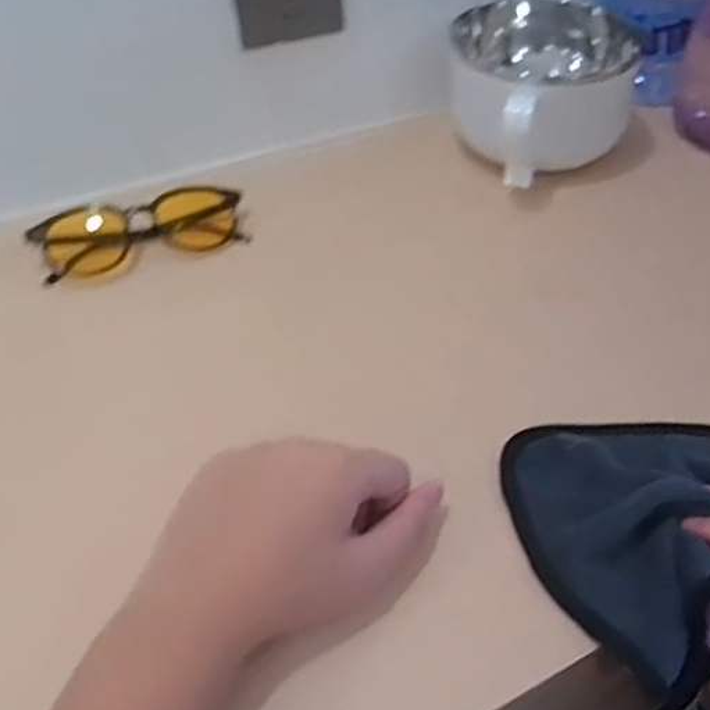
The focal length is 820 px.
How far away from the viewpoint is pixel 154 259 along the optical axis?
61.1 cm

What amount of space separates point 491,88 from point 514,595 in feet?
1.262

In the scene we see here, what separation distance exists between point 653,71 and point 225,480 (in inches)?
23.11

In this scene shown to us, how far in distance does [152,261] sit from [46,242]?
67 mm

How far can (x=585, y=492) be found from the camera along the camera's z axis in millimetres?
428

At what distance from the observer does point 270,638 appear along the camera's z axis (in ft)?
1.233

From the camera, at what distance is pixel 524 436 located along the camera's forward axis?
0.469 metres

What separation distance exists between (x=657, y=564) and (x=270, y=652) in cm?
18.4

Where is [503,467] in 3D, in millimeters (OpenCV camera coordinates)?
(83, 62, 448)

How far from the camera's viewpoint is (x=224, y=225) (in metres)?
0.626

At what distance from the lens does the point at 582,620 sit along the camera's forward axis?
0.384m

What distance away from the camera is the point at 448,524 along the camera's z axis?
1.411 feet

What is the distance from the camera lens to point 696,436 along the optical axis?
45.2cm

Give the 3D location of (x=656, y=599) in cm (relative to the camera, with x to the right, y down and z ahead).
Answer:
(14.4, 11.6, 37.8)

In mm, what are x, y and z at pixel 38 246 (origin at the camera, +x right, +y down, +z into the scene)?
(-208, -74, 595)

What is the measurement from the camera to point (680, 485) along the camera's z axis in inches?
16.13

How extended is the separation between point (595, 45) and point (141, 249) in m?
0.390

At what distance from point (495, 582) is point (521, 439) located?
9.2 centimetres
